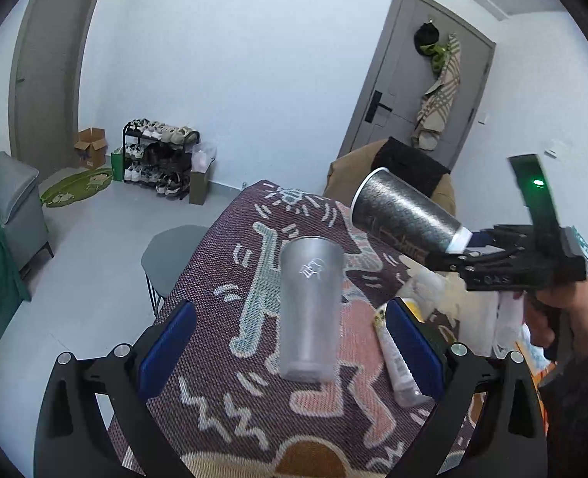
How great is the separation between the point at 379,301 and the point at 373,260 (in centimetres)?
9.9

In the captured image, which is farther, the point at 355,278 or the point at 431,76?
the point at 431,76

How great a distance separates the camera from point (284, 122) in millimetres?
1509

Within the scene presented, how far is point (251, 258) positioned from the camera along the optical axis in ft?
1.091

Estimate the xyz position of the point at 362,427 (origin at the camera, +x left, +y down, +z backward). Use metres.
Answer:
(-0.071, 0.194, -0.179)

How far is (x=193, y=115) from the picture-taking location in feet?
4.926

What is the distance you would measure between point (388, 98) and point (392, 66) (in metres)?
0.243

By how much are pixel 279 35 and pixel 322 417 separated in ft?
5.875

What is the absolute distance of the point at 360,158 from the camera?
95.7 centimetres

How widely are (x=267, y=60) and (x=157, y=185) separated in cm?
120.9

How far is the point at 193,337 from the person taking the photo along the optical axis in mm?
202

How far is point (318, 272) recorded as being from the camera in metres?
0.252

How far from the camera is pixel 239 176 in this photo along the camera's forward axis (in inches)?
69.93

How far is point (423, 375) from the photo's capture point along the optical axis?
7.0 centimetres

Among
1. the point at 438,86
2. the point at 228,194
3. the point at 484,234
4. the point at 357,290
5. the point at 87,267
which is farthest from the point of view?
the point at 228,194

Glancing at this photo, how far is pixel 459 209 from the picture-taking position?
1.371 m

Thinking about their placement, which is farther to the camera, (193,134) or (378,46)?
(193,134)

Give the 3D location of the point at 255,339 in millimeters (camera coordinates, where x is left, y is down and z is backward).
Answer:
(41, 109, -240)

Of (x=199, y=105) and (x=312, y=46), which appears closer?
(x=312, y=46)

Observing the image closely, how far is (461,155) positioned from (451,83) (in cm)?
58.0

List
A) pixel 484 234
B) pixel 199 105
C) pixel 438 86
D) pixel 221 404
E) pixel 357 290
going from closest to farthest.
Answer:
pixel 221 404 → pixel 484 234 → pixel 357 290 → pixel 438 86 → pixel 199 105

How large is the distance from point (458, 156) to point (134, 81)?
2.690 meters

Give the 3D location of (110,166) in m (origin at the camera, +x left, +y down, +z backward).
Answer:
(1.783, -0.697, -1.720)
